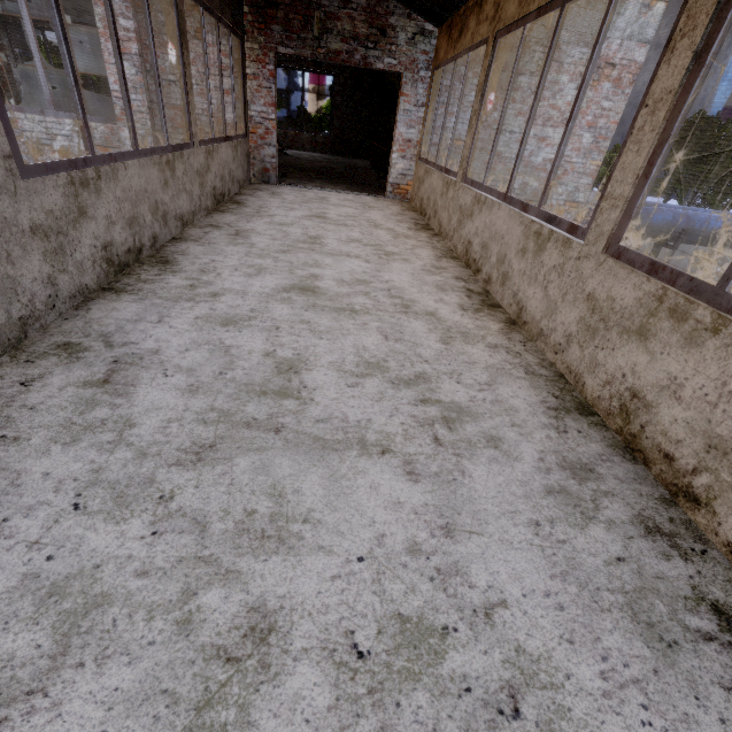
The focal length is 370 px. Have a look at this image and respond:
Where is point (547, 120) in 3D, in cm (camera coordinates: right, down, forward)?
(373, -504, 755)

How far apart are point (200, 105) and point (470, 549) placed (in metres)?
8.79

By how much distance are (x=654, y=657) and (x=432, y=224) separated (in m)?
6.02

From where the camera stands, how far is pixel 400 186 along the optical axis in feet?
26.4

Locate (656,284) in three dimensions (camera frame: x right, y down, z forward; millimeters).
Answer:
(1506, -422, 1904)

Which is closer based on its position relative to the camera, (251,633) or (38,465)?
(251,633)

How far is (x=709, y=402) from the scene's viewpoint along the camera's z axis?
1607 mm

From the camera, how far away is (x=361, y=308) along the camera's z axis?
311 cm

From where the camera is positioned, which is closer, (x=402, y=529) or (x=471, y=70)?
(x=402, y=529)

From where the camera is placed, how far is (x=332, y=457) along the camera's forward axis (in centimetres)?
170

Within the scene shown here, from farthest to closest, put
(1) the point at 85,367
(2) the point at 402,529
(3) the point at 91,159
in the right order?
(3) the point at 91,159, (1) the point at 85,367, (2) the point at 402,529

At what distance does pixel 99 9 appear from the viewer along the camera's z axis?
6.12m

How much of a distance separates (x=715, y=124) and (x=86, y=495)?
34.5 meters

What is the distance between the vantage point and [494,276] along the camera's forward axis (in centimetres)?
376

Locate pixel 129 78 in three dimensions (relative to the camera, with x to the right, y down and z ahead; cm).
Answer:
(-425, -516, 663)

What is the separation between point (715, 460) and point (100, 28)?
32.0ft

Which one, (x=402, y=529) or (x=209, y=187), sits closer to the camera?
(x=402, y=529)

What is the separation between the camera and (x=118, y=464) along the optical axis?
1.53 metres

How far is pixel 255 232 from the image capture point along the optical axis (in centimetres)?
465

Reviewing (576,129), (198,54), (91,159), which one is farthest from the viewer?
(576,129)

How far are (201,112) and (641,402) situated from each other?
862 centimetres

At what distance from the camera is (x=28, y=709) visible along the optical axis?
2.96 ft

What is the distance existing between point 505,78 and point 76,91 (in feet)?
24.8
